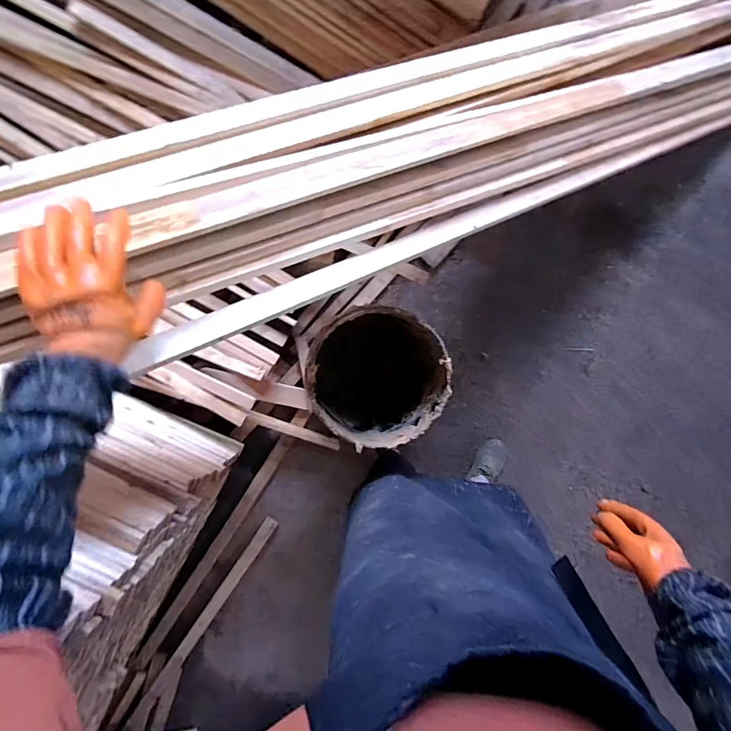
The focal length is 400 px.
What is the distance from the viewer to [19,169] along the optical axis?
21.19 inches

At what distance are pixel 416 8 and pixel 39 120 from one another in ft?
3.363

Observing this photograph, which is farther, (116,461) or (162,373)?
(162,373)

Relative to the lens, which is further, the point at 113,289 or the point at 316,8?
the point at 316,8

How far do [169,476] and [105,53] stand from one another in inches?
43.92

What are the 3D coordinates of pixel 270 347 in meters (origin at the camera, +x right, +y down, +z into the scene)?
(-0.284, -0.052, 1.189)

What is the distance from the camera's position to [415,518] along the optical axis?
0.661 metres

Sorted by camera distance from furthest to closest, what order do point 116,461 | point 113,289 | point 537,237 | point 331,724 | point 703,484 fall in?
point 703,484 → point 537,237 → point 116,461 → point 113,289 → point 331,724

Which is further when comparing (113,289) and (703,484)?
(703,484)

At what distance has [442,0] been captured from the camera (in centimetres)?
101.1

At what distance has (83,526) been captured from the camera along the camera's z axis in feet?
2.043

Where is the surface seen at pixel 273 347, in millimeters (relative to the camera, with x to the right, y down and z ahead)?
(-277, -55, 1192)

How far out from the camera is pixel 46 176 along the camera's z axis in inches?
21.49

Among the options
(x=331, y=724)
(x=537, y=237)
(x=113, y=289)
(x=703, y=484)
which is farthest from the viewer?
(x=703, y=484)

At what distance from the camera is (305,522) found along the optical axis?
51.50 inches

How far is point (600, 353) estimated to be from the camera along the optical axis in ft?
4.133

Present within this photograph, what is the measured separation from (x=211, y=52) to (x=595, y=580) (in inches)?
75.17

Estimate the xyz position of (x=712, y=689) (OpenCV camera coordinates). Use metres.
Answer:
(0.317, 0.297, 0.364)

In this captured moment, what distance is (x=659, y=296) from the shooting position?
48.24 inches

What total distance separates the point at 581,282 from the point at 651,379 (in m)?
0.390

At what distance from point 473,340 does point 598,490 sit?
26.24 inches

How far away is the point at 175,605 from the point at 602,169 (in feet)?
5.669

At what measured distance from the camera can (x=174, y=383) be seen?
1.012 m
